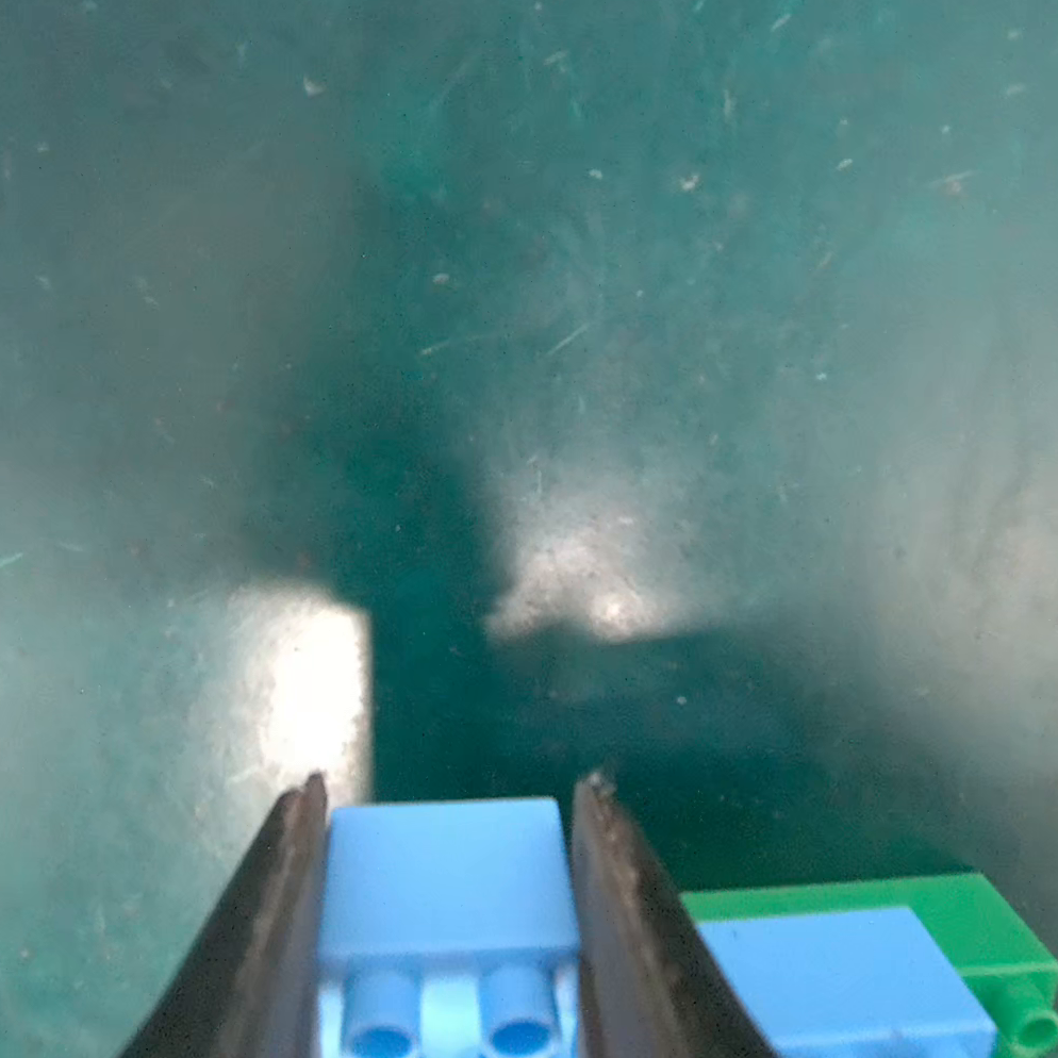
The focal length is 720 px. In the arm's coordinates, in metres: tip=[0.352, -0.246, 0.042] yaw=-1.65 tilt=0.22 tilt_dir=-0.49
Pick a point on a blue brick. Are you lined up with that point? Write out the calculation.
Blue brick: pixel (447, 942)
Spot straight below the gripper: (458, 844)
Gap right in the image ~ -0.002 m
Gap up in the image ~ 0.002 m
Image right, in the arm's axes = (cos(yaw), sin(yaw)) = (cos(-1.65), sin(-1.65)) = (-0.079, -0.997)
Image up, in the arm's axes = (-sin(yaw), cos(yaw)) = (0.997, -0.079)
Move = gap right * image right + gap up * image up = -0.002 * (-0.079, -0.997) + 0.002 * (0.997, -0.079) = (0.002, 0.002) m
New position = tip + move = (0.352, -0.246) + (0.002, 0.002) = (0.354, -0.244) m
Distance to move = sqrt(0.002**2 + 0.002**2) = 0.003 m
Lined up (within 0.02 m)? 0.003 < 0.02, so yes
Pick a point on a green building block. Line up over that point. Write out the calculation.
Green building block: pixel (1008, 969)
Spot straight below the gripper: (458, 844)
Gap right in the image ~ 0.094 m
Gap up in the image ~ -0.039 m
Image right, in the arm's axes = (cos(yaw), sin(yaw)) = (cos(-1.65), sin(-1.65)) = (-0.079, -0.997)
Image up, in the arm's axes = (-sin(yaw), cos(yaw)) = (0.997, -0.079)
Move = gap right * image right + gap up * image up = 0.094 * (-0.079, -0.997) + (-0.039) * (0.997, -0.079) = (-0.046, -0.091) m
New position = tip + move = (0.352, -0.246) + (-0.046, -0.091) = (0.306, -0.337) m
Distance to move = sqrt((-0.046)**2 + (-0.091)**2) = 0.102 m
Already lined up (within 0.02 m)? 0.102 >= 0.02, so no
